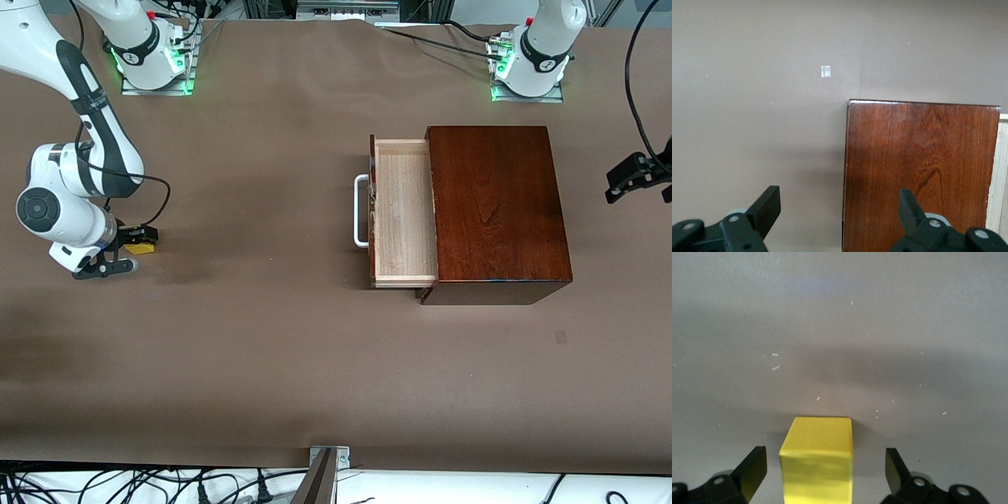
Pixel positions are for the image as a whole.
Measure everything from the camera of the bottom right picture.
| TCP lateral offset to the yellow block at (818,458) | left: 0.005m |
